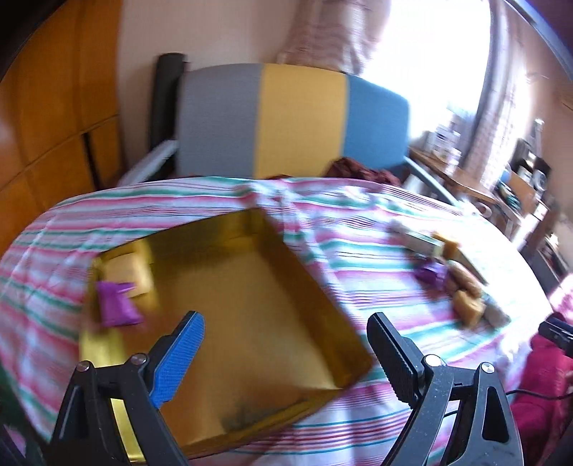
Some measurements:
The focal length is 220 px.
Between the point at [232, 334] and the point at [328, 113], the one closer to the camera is the point at [232, 334].
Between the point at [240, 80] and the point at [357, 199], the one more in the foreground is the point at [357, 199].
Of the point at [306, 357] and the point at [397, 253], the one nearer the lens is the point at [306, 357].
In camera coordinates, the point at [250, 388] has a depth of eight inches.
